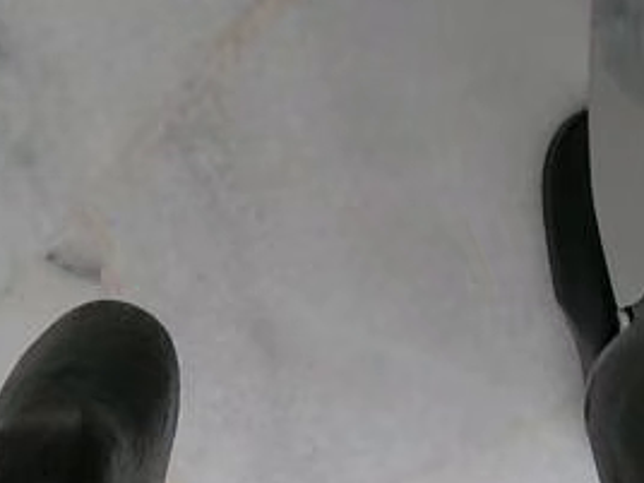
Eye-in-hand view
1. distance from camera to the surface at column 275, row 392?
54.9 cm.
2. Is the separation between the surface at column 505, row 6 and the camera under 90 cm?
Yes.
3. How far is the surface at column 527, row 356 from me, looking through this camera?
53.6 cm.
